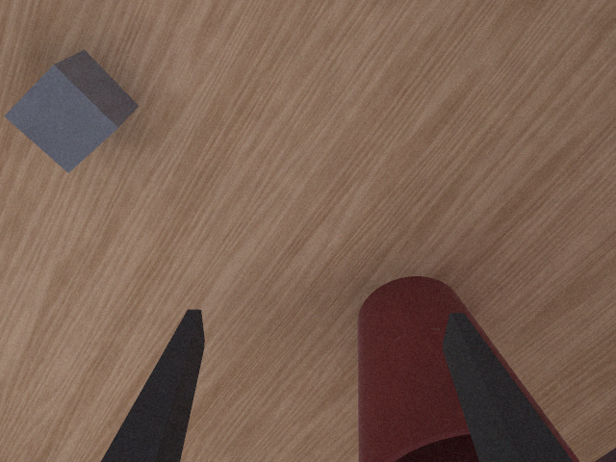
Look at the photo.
> Please report the distance between the lens and the block at x=71, y=110.
1) 272 mm
2) 181 mm
2
> Give me the range from the camera to the spot at x=142, y=3.
1) 340 mm
2) 605 mm
3) 191 mm
3
> What is the distance between the camera and the cup at x=415, y=376?
1) 308 mm
2) 126 mm
3) 481 mm
4) 197 mm
4
> depth from camera for the spot at x=108, y=201
1) 236 mm
2) 137 mm
1
> Give me the direct distance from the spot at x=601, y=238 to the cup at x=415, y=376.
1) 247 mm
2) 77 mm
3) 442 mm
4) 138 mm
4
> Is it the case that the spot at x=353, y=123 lies farther from the camera than the spot at x=601, y=238?
1) No
2) Yes
1
> How far back from the lens is the spot at x=551, y=76?
1) 71 mm
2) 213 mm
3) 123 mm
4) 369 mm
2
